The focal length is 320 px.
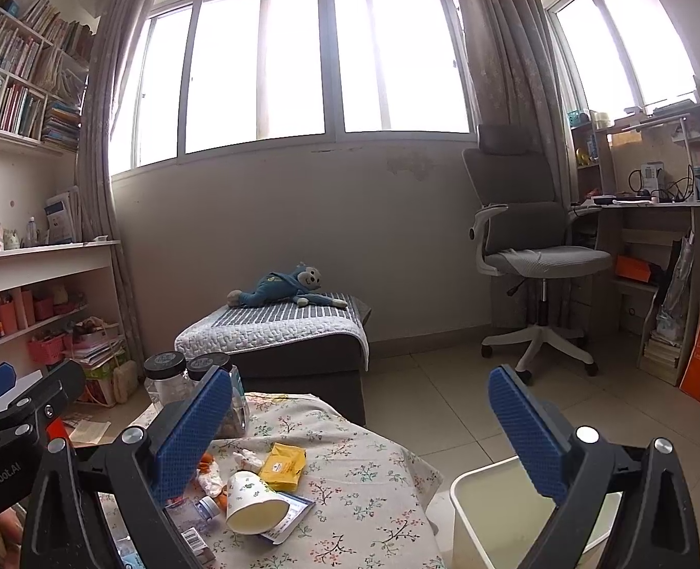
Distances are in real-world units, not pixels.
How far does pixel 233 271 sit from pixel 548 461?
1491mm

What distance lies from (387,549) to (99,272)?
163.7cm

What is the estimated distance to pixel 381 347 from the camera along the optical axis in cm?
154.4

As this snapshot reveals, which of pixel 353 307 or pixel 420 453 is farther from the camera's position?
pixel 353 307

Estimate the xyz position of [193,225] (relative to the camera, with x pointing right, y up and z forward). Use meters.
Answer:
(-0.751, 0.280, 1.368)

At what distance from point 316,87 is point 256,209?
0.691m

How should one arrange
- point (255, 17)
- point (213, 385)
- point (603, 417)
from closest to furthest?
1. point (213, 385)
2. point (603, 417)
3. point (255, 17)

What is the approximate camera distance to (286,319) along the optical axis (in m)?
0.930

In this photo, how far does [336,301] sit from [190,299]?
0.831 metres

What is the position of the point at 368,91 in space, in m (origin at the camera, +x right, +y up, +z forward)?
(0.084, 0.978, 1.394)

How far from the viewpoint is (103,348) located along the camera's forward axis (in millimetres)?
1086

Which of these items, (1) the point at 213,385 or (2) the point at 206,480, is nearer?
(1) the point at 213,385

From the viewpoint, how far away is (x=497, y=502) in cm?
39.0

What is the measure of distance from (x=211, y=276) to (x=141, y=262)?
0.415 meters

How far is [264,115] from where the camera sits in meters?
1.370

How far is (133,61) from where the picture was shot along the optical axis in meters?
1.129

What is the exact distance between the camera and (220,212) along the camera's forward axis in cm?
137.5

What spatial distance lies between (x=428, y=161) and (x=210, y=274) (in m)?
1.184

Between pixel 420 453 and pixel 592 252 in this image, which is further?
pixel 592 252

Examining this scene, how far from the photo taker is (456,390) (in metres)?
1.131

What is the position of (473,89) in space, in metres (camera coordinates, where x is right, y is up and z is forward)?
(0.643, 1.030, 1.348)

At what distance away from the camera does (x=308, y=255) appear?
1449 millimetres

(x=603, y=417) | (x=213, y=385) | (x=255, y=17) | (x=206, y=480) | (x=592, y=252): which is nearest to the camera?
(x=213, y=385)
